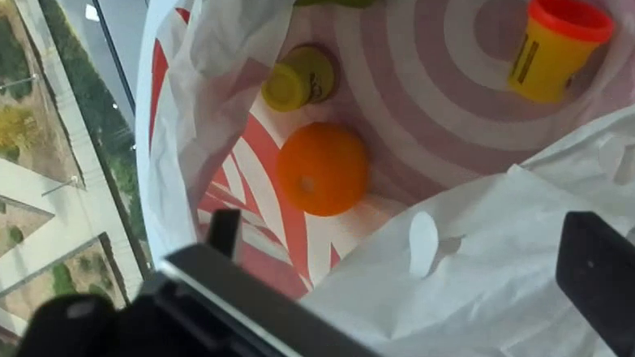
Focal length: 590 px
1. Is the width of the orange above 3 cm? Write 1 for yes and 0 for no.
1
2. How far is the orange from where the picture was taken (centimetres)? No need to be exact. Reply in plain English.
Maybe 47 cm.
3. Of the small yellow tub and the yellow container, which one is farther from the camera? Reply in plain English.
That would be the small yellow tub.
